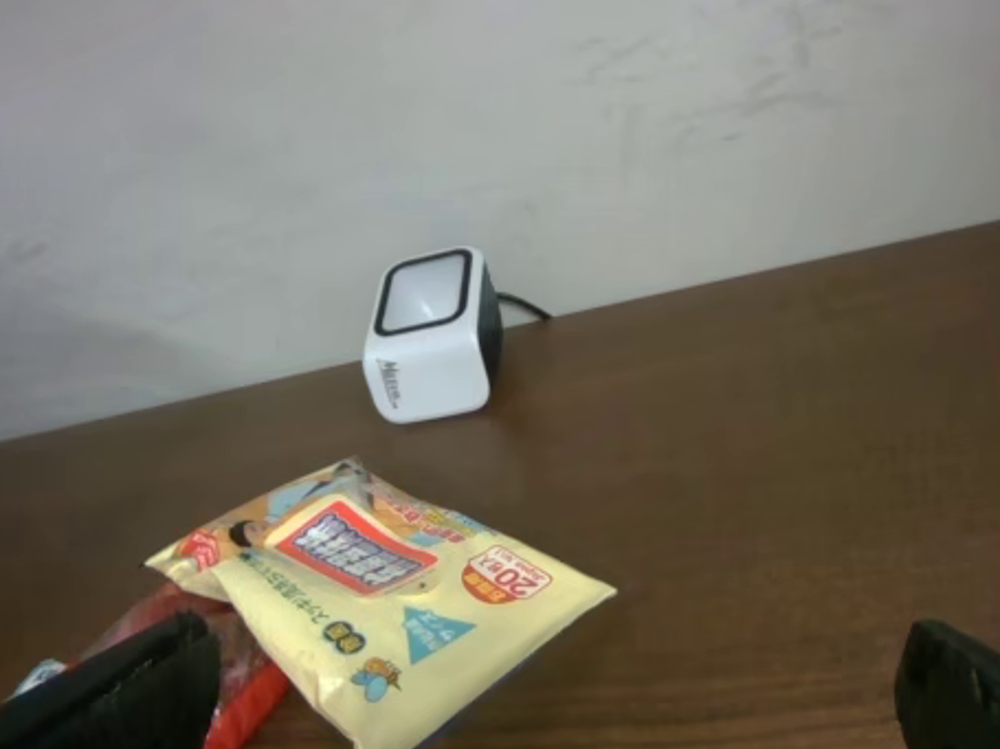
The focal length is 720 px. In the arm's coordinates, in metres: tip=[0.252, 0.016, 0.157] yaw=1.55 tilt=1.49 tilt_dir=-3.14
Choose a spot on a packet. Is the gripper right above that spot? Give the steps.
Packet: at (396, 602)
Going straight down, the gripper lands: below the image
Error right in the image ≈ -0.105 m
Error up in the image ≈ 0.155 m
Image right, in the arm's axes = (cos(yaw), sin(yaw)) = (cos(1.55), sin(1.55)) = (0.021, 1.000)
Image up, in the arm's axes = (-sin(yaw), cos(yaw)) = (-1.000, 0.021)
Move = error right × image right + error up × image up = -0.105 × (0.021, 1.000) + 0.155 × (-1.000, 0.021) = (-0.157, -0.102) m
Goal = tip + move = (0.252, 0.016) + (-0.157, -0.102) = (0.095, -0.086) m
Distance to move = √((-0.157)² + (-0.102)²) = 0.187 m
Lined up (within 0.02 m)? 0.187 ≥ 0.02, so no
